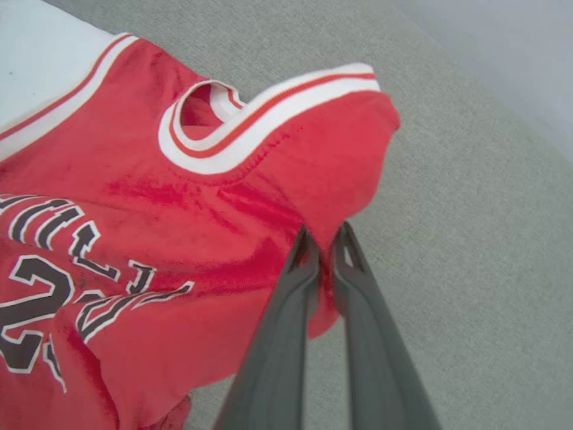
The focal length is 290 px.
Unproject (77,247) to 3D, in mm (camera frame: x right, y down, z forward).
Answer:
(-122, 19, 182)

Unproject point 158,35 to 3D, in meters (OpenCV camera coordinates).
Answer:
(-0.105, -0.148, 0.248)

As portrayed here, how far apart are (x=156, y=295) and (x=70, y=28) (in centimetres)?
22.6

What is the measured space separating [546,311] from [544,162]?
0.157 metres

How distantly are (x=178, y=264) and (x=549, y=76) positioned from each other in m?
0.512

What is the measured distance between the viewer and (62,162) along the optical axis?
0.216 meters

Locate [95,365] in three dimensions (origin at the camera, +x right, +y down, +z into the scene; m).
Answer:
(-0.118, 0.093, 0.189)

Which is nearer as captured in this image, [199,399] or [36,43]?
[199,399]

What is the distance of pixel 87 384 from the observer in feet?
0.617

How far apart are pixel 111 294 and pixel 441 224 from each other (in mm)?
260

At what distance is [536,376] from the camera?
0.799ft

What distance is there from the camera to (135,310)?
0.558 ft

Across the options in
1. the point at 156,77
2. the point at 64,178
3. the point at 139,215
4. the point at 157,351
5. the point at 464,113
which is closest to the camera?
the point at 157,351

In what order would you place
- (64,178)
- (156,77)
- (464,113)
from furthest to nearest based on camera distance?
(464,113), (156,77), (64,178)

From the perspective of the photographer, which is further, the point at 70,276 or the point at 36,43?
the point at 36,43

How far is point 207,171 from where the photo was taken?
0.169 metres

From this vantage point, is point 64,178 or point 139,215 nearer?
point 139,215

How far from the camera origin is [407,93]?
26.6 cm

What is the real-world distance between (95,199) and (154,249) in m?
0.061

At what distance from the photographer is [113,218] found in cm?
18.8

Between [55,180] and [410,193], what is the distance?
10.64 inches

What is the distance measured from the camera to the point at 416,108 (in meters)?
0.264

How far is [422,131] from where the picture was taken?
0.260 m
